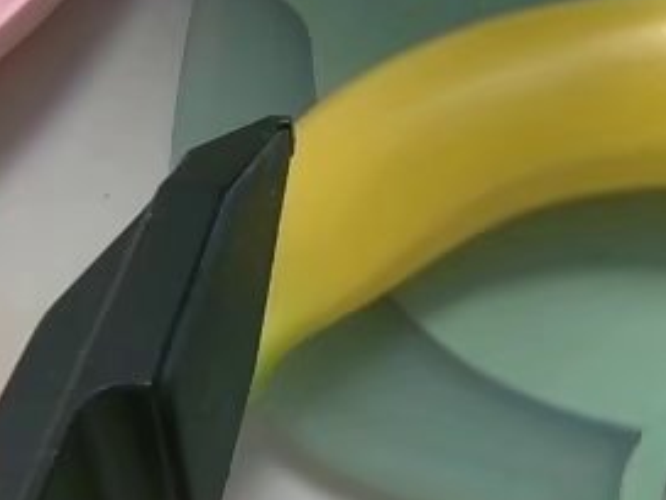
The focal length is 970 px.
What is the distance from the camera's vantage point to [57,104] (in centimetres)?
22.1

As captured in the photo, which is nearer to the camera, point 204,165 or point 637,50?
point 204,165

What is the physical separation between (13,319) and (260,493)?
0.202ft

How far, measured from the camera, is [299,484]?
18.8 centimetres

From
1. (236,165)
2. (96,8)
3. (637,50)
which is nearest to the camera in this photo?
(236,165)

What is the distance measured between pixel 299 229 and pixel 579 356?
59 mm

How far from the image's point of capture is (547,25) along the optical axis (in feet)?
0.565

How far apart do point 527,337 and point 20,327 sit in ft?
0.328

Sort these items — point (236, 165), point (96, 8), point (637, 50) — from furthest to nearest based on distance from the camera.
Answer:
point (96, 8) → point (637, 50) → point (236, 165)

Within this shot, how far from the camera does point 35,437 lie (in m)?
0.080

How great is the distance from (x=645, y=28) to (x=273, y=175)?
3.40 inches

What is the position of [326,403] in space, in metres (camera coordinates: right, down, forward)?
(-0.001, 0.028, 0.191)

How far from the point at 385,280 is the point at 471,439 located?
0.115 feet

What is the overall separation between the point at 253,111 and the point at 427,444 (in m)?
0.079

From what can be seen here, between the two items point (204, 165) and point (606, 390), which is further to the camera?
point (606, 390)

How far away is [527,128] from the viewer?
16.9 centimetres

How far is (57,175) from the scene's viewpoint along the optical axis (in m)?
0.215

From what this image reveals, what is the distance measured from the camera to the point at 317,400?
191mm

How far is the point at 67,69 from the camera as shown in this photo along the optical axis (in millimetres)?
223

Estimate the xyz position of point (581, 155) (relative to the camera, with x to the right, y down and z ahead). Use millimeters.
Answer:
(45, -17, 170)

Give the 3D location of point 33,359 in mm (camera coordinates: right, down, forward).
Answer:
(-24, 9, 87)

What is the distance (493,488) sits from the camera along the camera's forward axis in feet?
0.590

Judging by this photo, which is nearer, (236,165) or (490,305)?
(236,165)
